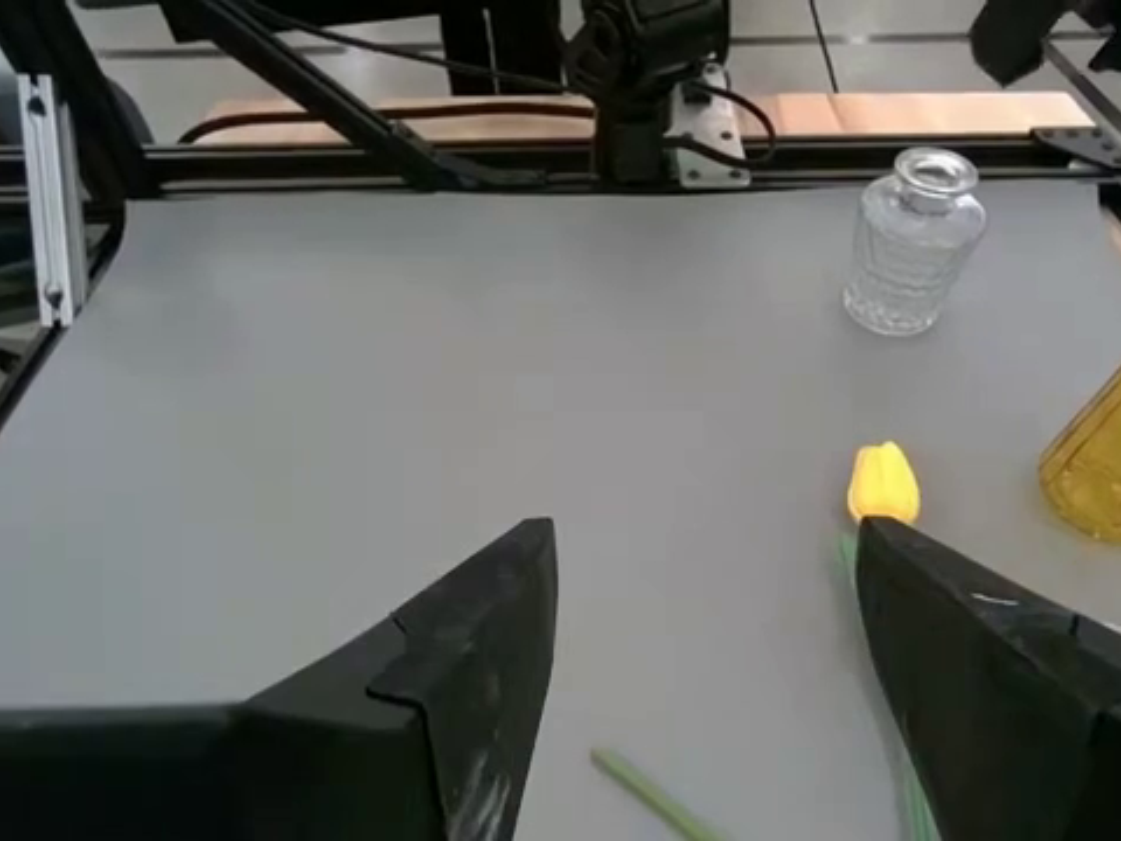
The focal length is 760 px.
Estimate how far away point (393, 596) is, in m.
0.357
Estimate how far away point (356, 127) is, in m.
0.517
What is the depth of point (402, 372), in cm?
45.2
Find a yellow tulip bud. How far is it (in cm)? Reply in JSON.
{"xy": [883, 482], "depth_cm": 36.7}
